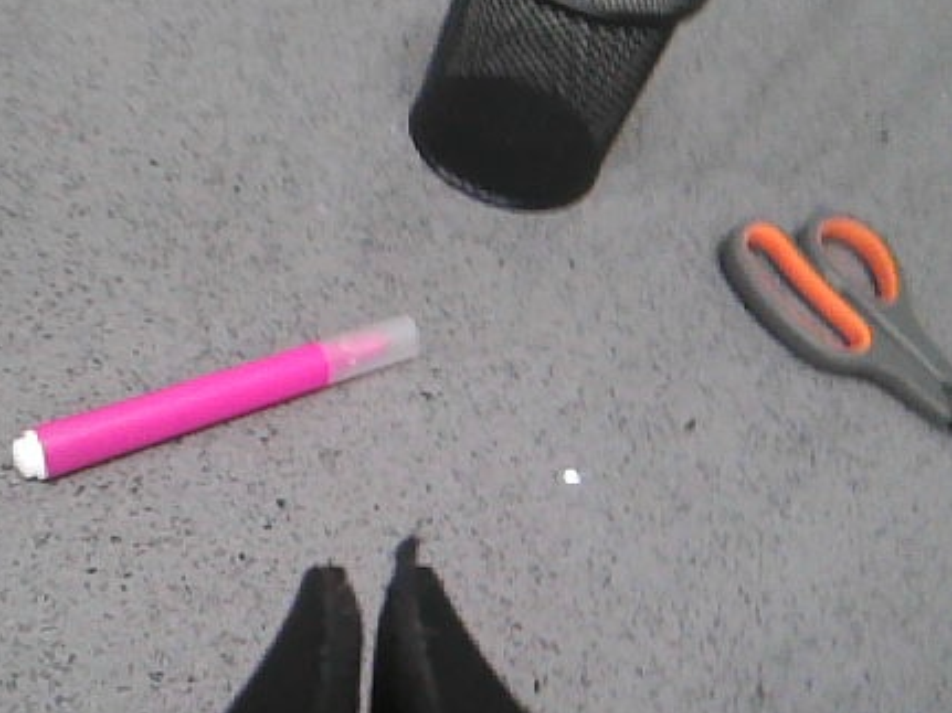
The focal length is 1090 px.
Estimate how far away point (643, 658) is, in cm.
32.0
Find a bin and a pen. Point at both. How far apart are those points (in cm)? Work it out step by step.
Bin: at (555, 36), depth ≈ 36.1 cm
Pen: at (215, 400), depth ≈ 32.5 cm
Difference in the image plane ≈ 16.0 cm
Depth difference = 36.1 - 32.5 = 3.6 cm
Distance = √(difference in the image plane² + depth difference²) = √(16.0² + 3.6²) = 16.4 cm
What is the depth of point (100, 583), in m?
0.295
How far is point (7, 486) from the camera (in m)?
0.306
